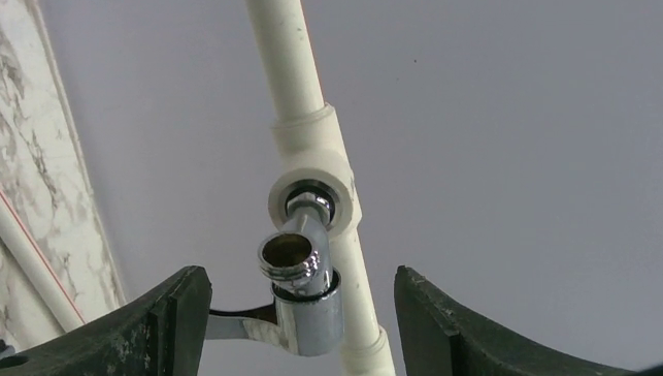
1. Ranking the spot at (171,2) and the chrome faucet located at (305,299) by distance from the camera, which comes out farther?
spot at (171,2)
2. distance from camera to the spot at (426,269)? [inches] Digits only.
24.7
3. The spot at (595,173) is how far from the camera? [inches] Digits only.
22.8
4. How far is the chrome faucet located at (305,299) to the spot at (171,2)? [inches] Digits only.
22.6
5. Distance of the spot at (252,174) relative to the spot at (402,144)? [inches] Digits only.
8.4
